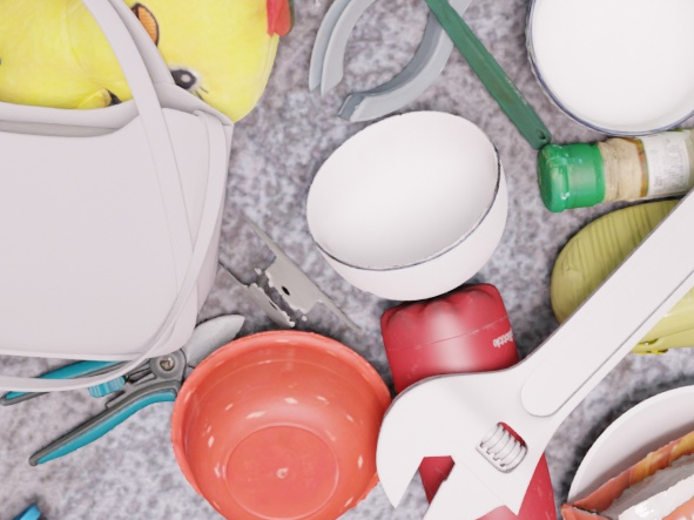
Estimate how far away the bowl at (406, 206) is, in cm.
61.1
